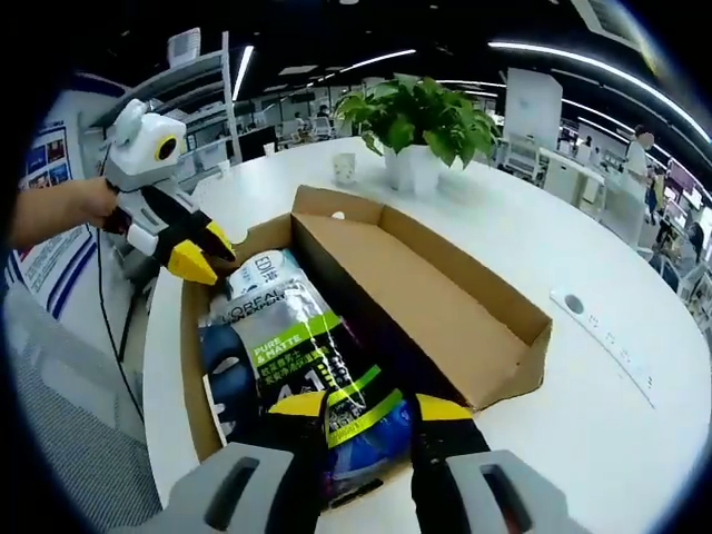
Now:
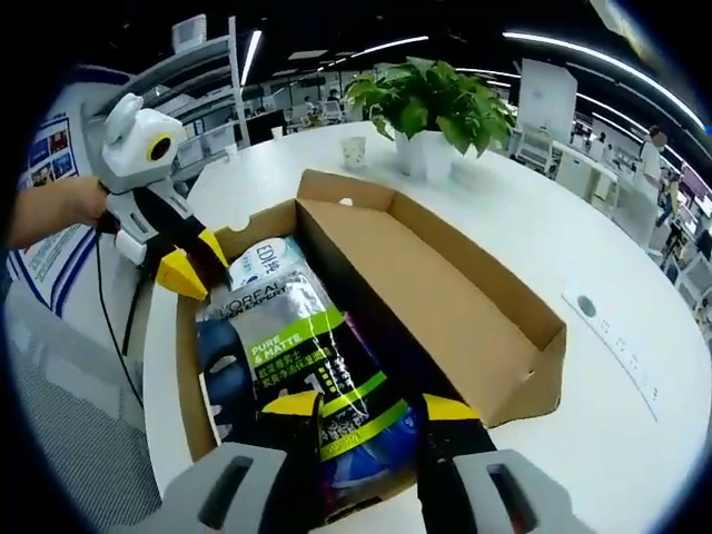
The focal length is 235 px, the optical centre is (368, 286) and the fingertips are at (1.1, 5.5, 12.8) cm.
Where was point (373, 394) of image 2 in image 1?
[369, 386]
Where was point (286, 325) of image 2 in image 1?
[286, 328]
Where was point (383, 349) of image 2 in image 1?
[377, 346]
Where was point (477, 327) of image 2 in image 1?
[466, 326]
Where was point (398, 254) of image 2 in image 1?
[389, 263]
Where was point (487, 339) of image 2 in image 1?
[475, 336]
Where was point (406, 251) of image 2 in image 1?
[396, 261]
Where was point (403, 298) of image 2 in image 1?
[394, 300]
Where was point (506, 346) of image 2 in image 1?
[495, 343]
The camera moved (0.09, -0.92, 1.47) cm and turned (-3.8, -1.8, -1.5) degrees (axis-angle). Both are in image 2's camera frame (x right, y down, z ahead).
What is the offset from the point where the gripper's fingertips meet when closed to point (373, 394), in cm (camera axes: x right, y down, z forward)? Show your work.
In image 1: (369, 386)
Lens distortion: small
Without the rotation = (369, 386) rotated by (3.8, 1.8, 1.5) degrees = (374, 368)
Parallax in y = 368 - 394 = -26 px
Pixels from centre = 368 - 286 = 82 px
Depth = (focal length · move down - pixels from centre · move ahead) / parallax = (235 · (-0.92) - 82 · 1.47) / (-26) = (-216.2 - 120.54) / (-26) = -336.74 / (-26) = 13.0 cm
Right of the camera ≈ 0.3 cm
Down from the camera ≈ 6.5 cm
Offset = (right, down, depth) - fingertips = (0.3, 6.5, 13.0) - (1.1, 5.5, 12.8) = (-0.8, 1.0, 0.2) cm
Would the fingertips close on that exact spot? yes
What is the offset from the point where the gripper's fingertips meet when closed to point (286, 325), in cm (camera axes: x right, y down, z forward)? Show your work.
In image 1: (286, 328)
Lens distortion: small
Without the rotation = (286, 328) rotated by (3.8, 1.8, 1.5) degrees = (294, 310)
Parallax in y = 310 - 325 = -15 px
Pixels from centre = 310 - 286 = 24 px
Depth = (focal length · move down - pixels from centre · move ahead) / parallax = (235 · (-0.92) - 24 · 1.47) / (-15) = (-216.2 - 35.28) / (-15) = -251.48 / (-15) = 16.8 cm
Right of the camera ≈ -6.1 cm
Down from the camera ≈ 2.9 cm
Offset = (right, down, depth) - fingertips = (-6.1, 2.9, 16.8) - (1.1, 5.5, 12.8) = (-7.2, -2.6, 4.0) cm
Would the fingertips close on that exact spot? no
